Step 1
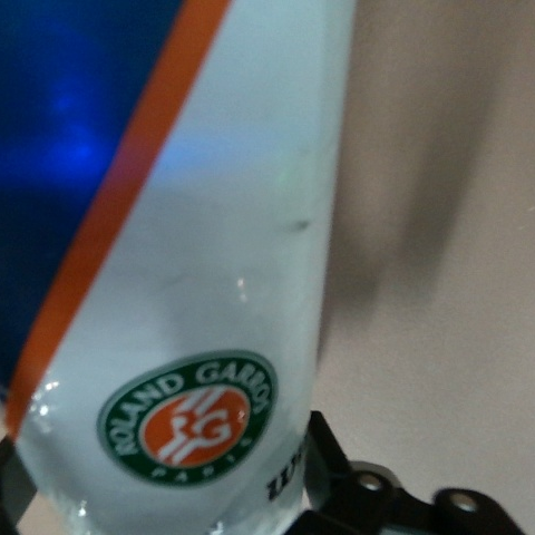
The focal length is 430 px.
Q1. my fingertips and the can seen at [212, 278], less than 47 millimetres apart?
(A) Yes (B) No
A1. (B)

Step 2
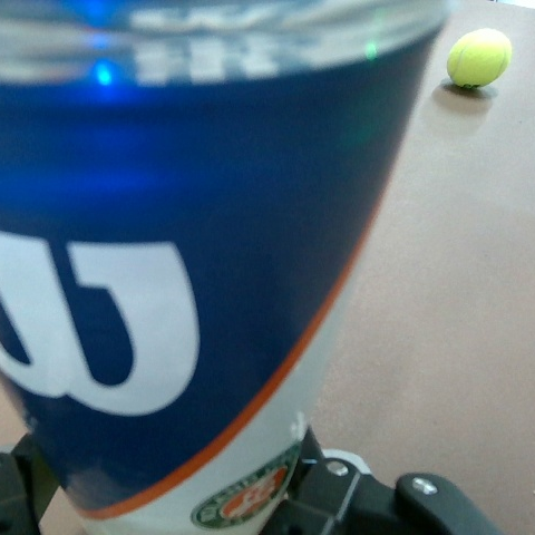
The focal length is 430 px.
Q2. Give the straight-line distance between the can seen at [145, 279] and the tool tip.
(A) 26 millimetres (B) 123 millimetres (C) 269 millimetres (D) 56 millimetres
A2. (B)

